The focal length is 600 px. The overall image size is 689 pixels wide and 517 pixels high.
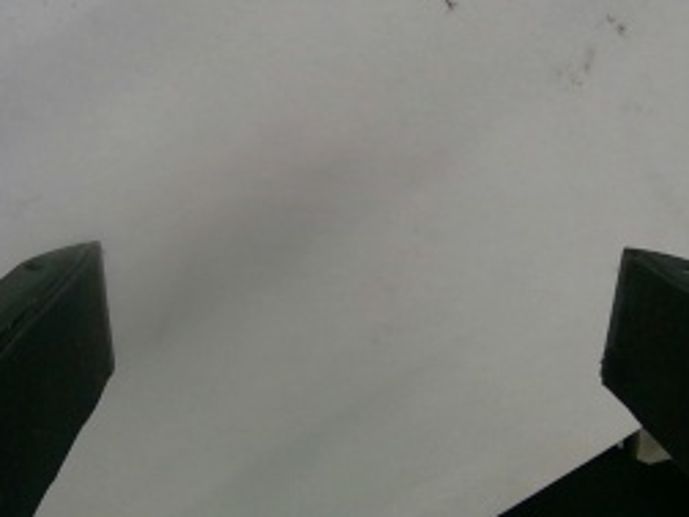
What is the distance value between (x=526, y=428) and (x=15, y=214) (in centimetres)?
17.3

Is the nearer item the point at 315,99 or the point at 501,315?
the point at 315,99

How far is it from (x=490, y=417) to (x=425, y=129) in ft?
0.314

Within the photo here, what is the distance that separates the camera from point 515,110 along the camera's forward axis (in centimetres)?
17.9

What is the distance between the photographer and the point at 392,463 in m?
0.198

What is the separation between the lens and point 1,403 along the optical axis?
0.212 feet

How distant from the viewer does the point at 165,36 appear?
6.20 inches

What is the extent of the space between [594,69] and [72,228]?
161mm

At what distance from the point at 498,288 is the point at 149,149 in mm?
114

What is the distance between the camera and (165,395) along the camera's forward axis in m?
0.180

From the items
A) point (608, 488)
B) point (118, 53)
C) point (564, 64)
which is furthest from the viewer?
point (608, 488)

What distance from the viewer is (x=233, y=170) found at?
0.169 meters

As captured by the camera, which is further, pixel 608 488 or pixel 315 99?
pixel 608 488

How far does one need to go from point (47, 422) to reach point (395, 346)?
12.5 cm

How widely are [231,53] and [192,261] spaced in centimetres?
6.0

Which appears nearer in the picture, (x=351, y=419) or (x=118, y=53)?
(x=118, y=53)

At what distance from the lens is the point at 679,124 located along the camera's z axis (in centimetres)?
18.9

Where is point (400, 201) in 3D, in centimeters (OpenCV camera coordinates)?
(1.6, -1.7, 17.9)

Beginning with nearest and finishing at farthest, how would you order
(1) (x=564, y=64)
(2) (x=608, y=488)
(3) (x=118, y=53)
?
1. (3) (x=118, y=53)
2. (1) (x=564, y=64)
3. (2) (x=608, y=488)

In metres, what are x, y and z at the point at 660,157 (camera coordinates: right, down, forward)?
(0.097, -0.032, 0.191)

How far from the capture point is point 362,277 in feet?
0.598

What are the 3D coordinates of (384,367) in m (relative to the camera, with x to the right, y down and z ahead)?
(0.012, 0.034, 0.190)

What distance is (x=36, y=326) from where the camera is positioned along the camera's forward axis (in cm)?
7.3
